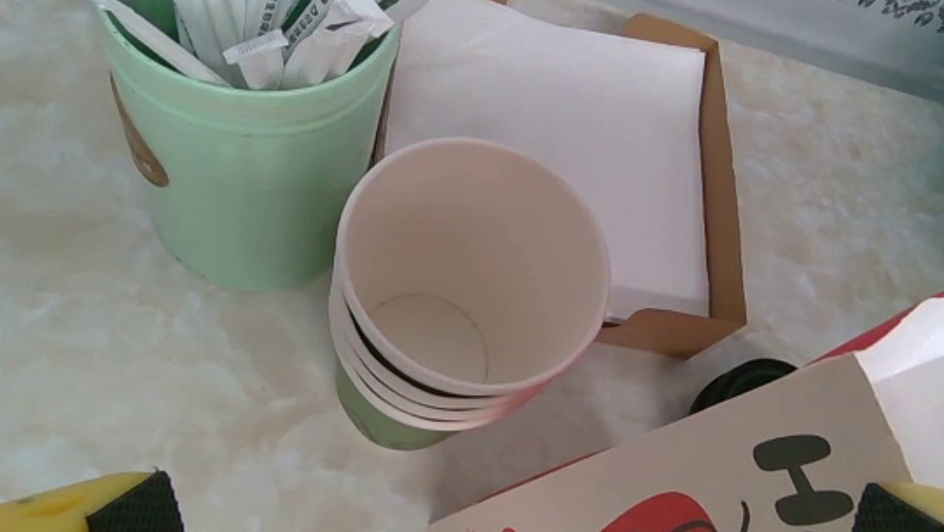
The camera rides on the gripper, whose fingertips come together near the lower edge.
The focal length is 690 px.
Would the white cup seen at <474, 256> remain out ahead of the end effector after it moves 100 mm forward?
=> yes
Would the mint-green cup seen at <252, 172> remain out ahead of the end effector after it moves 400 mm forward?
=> no
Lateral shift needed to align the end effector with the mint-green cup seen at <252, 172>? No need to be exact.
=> left: 10 cm
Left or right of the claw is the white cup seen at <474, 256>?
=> left
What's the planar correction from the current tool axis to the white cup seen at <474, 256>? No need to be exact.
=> left: 2 cm, then down: 5 cm
